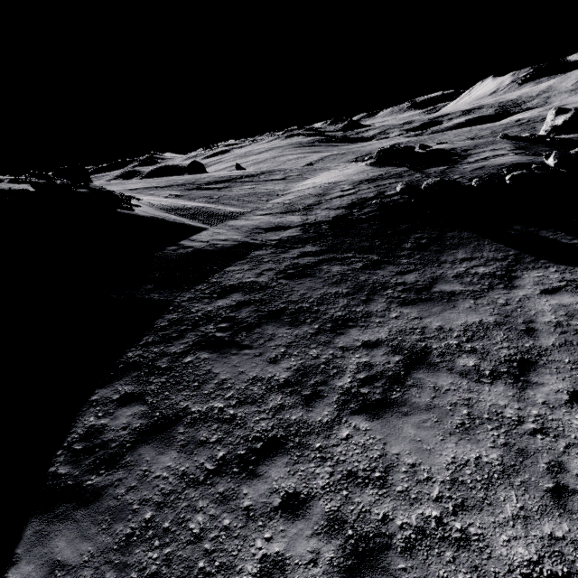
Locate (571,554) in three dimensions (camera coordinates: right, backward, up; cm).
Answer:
(366, -375, -345)

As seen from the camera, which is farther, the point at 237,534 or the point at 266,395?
the point at 266,395

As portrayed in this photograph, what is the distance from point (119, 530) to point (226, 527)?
162 centimetres

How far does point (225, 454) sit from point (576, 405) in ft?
21.9

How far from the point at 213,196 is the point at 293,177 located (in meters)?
7.90

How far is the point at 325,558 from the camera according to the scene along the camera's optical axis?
13.0ft

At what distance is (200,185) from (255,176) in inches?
214

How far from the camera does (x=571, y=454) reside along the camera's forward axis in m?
4.77

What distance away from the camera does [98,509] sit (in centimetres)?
461

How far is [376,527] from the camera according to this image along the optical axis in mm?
4191

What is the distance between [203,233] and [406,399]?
12384 millimetres

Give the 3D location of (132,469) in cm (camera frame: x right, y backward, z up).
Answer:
(-277, -510, -318)

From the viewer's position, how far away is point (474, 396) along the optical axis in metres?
5.92

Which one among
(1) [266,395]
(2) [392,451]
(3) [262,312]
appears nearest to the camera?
(2) [392,451]

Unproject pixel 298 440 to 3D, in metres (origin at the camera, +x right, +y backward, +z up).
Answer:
(0.18, -5.46, -2.86)

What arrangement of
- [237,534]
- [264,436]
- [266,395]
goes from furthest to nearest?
[266,395]
[264,436]
[237,534]

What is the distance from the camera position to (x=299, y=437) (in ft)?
18.1

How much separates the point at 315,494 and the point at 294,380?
7.76 ft

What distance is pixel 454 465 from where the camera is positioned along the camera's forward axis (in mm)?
4809

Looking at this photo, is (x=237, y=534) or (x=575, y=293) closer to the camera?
(x=237, y=534)

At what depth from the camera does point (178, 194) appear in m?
23.2

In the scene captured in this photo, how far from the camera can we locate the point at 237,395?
6371 millimetres

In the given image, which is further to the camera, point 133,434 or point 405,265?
point 405,265
